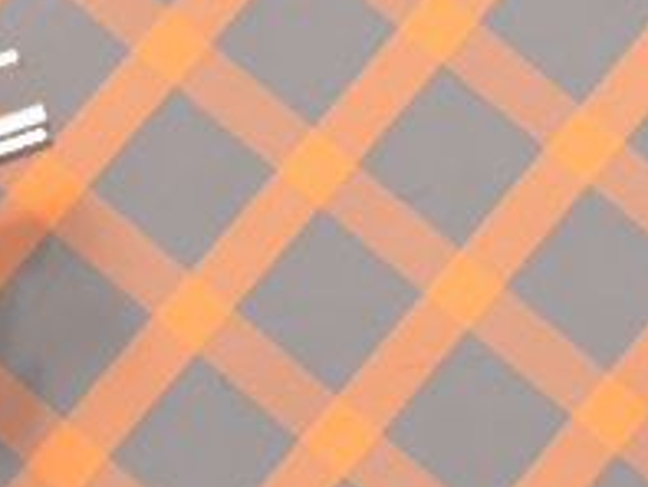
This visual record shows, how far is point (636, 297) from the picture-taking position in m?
0.239

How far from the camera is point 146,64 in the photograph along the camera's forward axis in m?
0.243

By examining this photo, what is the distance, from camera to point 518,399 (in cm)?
23.6

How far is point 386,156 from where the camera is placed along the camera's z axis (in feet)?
0.793
